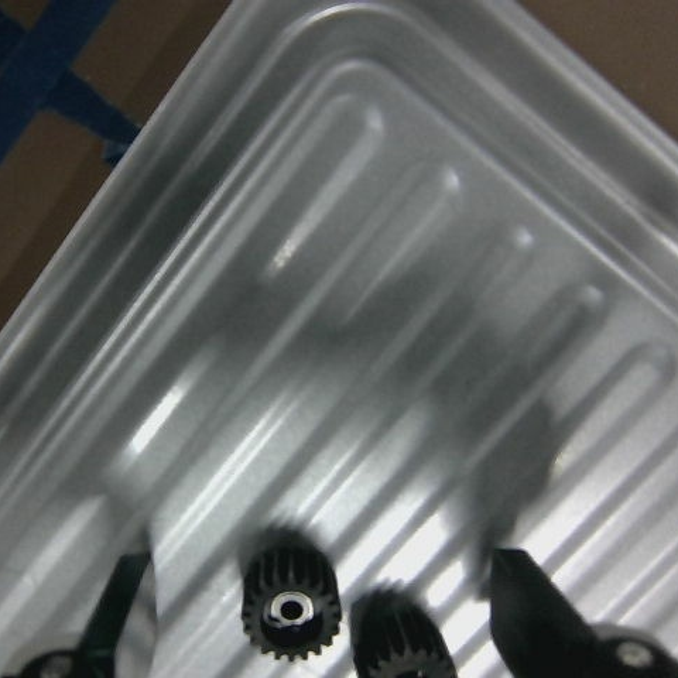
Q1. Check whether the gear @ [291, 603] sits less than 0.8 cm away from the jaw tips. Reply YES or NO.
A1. NO

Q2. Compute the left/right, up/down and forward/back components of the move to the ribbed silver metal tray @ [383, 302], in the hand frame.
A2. The arm brings its fingertips to the ribbed silver metal tray @ [383, 302] by translating the gripper 1.2 cm right, 6.7 cm up and 1.6 cm back.

